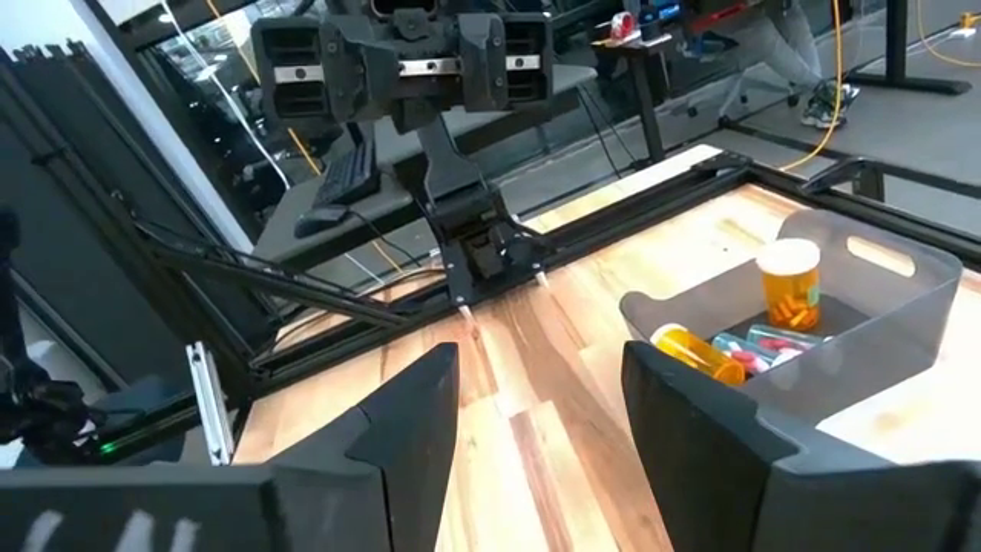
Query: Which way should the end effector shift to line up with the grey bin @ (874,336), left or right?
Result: right
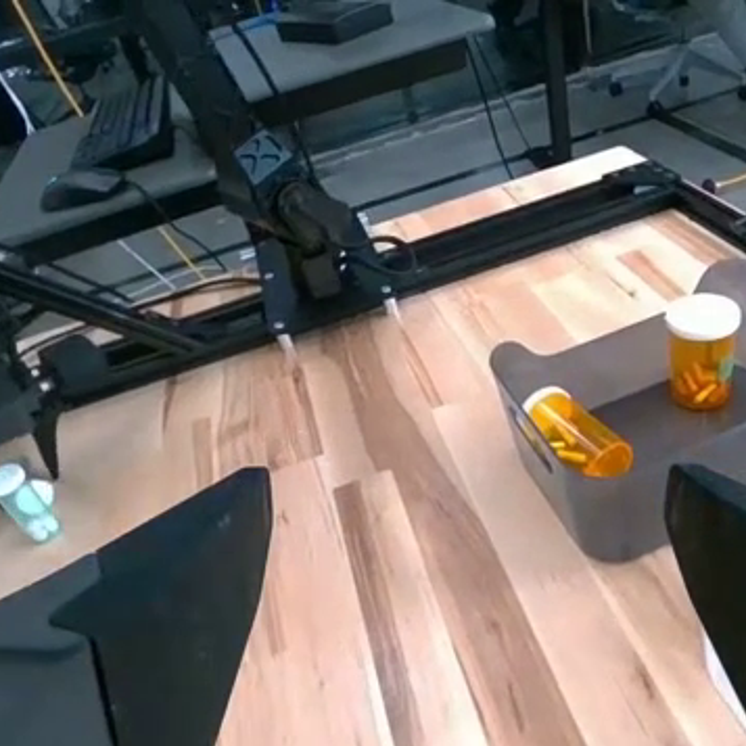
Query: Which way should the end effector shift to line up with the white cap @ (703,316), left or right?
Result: right
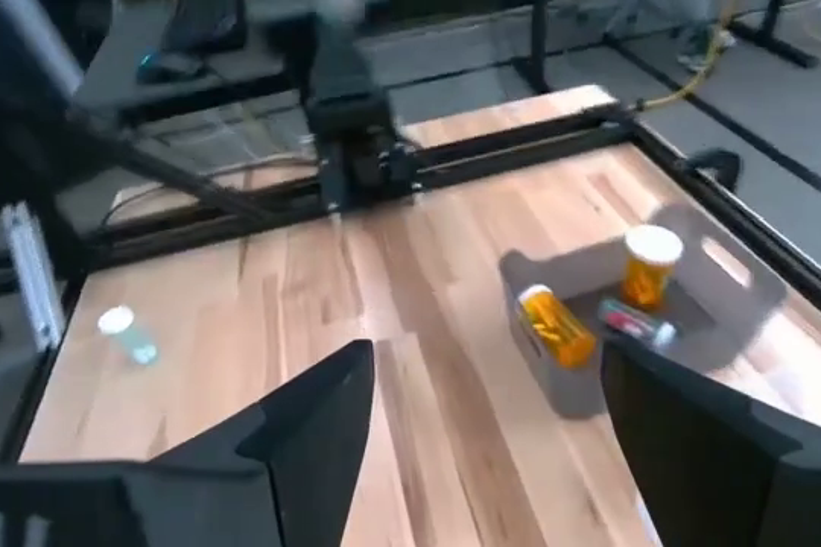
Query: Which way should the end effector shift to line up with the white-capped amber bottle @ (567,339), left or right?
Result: right
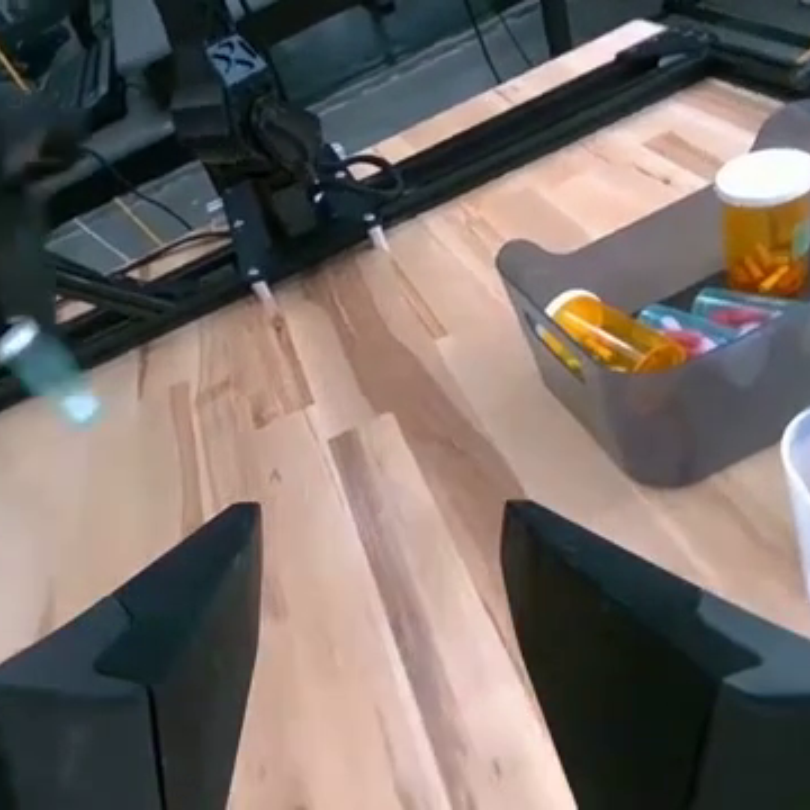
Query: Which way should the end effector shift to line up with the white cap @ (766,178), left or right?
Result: right
